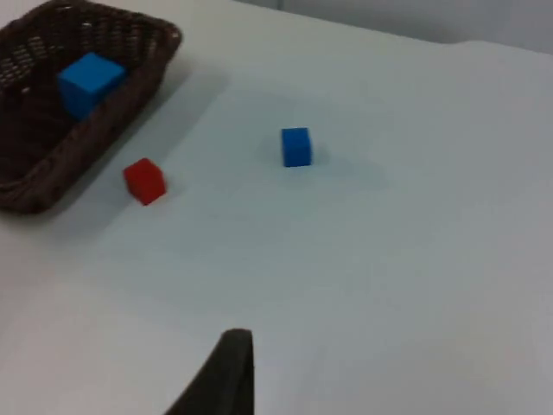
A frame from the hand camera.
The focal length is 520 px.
Which one's nearer, the point at column 486, row 277 or the small blue block at column 295, row 147?
=> the point at column 486, row 277
Estimate how far from the lens the red block at column 143, row 181 is.
=> around 50 cm
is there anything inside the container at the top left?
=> yes, there is
I'm trying to tell which is farther from the camera, the point at column 65, row 204 or the basket at column 163, row 41.
=> the basket at column 163, row 41
Let me know the depth of the point at column 368, row 391.
=> around 39 cm
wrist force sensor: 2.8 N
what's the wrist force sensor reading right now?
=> 2.8 N
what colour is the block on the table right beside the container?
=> it's red.
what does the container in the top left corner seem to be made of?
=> it looks like woven wicker or something similar.
